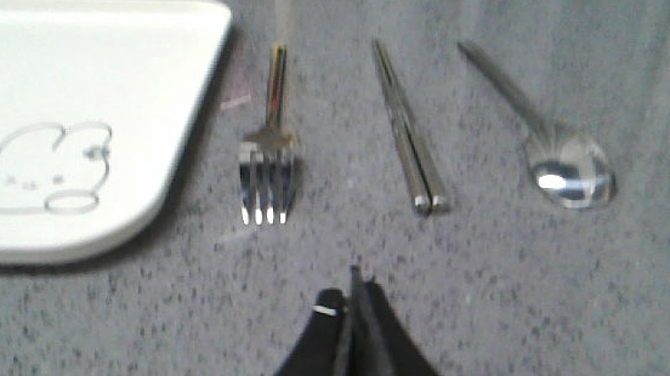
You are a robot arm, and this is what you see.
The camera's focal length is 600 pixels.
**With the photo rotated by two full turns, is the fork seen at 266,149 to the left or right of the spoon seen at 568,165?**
left

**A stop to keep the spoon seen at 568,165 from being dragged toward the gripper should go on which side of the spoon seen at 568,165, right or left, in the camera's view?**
left

